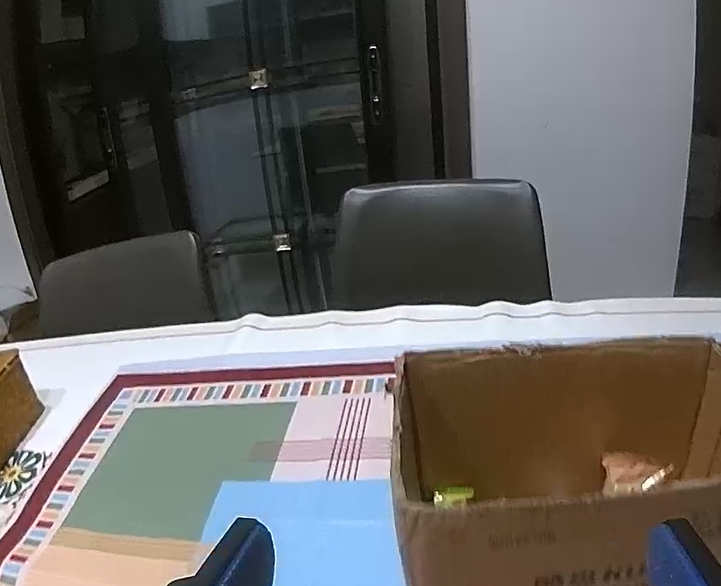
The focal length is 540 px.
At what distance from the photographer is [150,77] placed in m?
1.498

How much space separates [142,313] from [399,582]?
2.300ft

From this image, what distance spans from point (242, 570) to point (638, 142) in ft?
4.753

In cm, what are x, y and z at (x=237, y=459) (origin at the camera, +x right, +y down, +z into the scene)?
(-12.7, 16.1, 51.1)

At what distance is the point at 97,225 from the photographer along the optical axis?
79.56 inches

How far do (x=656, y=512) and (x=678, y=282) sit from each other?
8.333 ft

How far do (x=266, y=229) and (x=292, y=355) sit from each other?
107.0cm

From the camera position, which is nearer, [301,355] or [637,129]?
[301,355]

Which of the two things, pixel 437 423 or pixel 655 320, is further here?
pixel 655 320

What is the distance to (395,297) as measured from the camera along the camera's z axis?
38.57 inches

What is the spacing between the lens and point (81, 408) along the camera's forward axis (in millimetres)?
648

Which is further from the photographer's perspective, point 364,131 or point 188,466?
point 364,131

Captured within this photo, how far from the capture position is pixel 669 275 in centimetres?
138.5

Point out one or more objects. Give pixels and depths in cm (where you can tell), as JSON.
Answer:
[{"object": "green wrapper", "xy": [454, 496]}, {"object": "cardboard box", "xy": [597, 555], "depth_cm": 22.5}]

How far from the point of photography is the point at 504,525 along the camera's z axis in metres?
0.221

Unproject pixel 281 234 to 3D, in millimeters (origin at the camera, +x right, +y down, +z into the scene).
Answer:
(-250, -186, 1686)

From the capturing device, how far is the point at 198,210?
5.593 ft

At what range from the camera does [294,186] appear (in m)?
1.612
